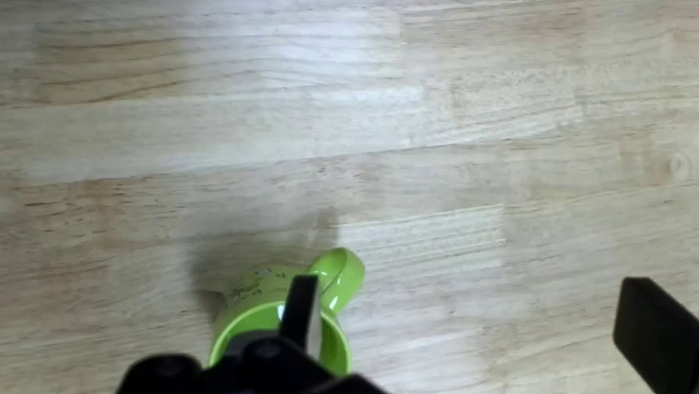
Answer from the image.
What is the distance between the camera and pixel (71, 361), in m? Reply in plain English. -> About 0.400 m from the camera.
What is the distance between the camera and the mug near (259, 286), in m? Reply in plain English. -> About 0.355 m from the camera.
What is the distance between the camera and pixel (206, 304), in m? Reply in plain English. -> About 0.412 m from the camera.
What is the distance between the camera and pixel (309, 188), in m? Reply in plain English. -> About 0.414 m from the camera.
